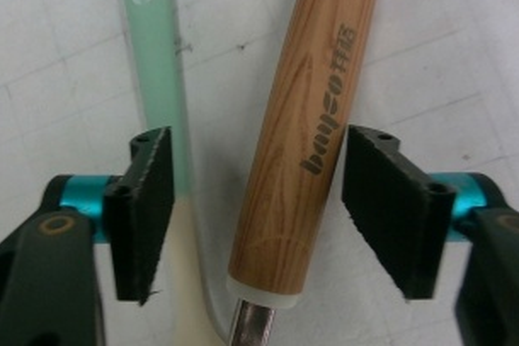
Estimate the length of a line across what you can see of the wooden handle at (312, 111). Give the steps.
Real size ≈ 2.0 cm
Edges: (269, 100), (346, 120)
Size in the image = √((346 - 269)² + (120 - 100)²) = 80 px
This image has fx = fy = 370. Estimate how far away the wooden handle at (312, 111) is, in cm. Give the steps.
Distance = focal length × real size / size in the image = 370 × 2.0 / 80 = 9.2 cm
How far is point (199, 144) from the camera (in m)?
0.120
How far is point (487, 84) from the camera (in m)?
0.106
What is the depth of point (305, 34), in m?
0.097
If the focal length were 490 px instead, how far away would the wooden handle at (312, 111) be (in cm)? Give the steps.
Distance = focal length × real size / size in the image = 490 × 2.0 / 80 = 12.2 cm
